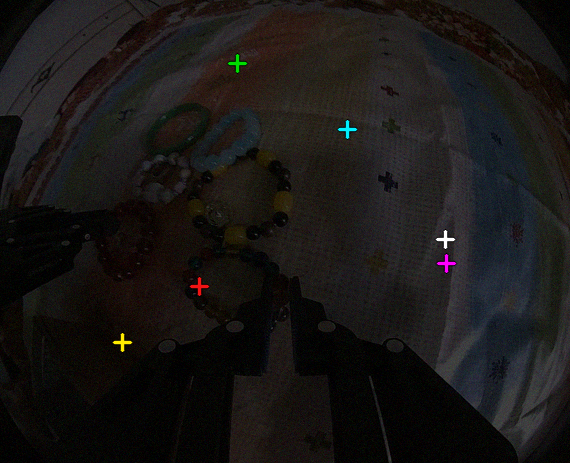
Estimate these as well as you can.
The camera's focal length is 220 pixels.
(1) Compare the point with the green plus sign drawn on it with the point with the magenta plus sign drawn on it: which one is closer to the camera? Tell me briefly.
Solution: The point with the magenta plus sign drawn on it is nearer the lens.
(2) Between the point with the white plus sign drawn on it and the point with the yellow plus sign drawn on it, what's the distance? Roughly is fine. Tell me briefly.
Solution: approx 25 cm
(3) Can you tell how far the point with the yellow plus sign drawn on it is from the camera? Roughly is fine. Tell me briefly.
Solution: Somewhere near 12 cm.
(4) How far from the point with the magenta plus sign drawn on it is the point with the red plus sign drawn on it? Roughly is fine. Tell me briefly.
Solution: About 16 cm, straight-line.
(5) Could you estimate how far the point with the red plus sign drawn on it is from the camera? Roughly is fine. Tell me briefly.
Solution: 13 cm.
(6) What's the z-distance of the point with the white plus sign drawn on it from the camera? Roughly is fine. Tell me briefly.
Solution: It's 12 cm away.
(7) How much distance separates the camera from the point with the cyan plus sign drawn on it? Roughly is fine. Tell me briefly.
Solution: I'd say 16 cm.
